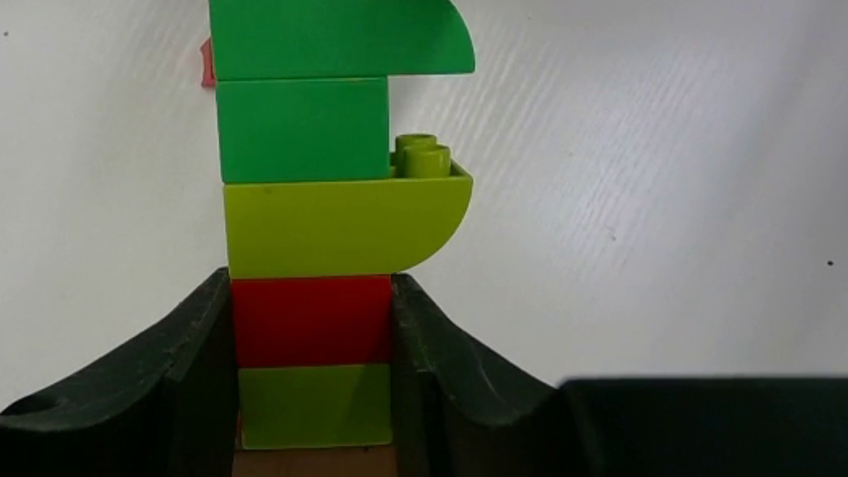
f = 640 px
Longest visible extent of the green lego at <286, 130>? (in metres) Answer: Around 0.031 m
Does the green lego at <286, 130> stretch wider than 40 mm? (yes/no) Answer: No
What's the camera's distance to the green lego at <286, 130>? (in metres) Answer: Around 0.117 m
